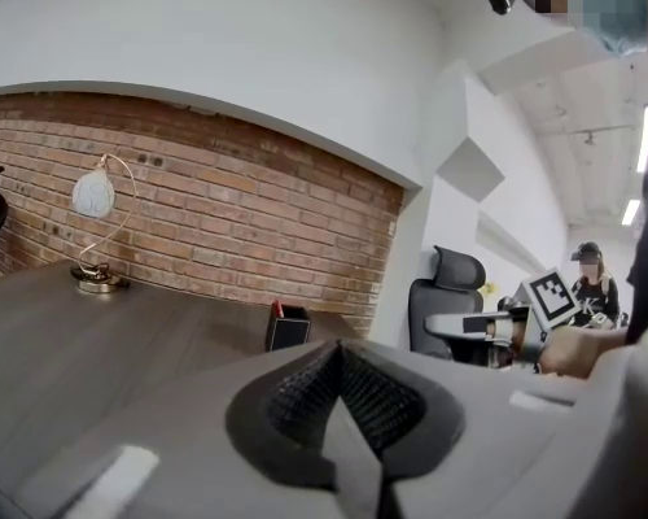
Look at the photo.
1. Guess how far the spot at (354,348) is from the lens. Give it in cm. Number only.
9.9
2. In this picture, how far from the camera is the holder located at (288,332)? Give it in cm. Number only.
43.5
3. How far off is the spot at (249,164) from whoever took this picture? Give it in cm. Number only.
66.2
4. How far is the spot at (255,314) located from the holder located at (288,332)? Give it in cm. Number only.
27.8
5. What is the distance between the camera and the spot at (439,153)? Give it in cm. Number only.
70.9
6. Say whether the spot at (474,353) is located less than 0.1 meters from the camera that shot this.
No.
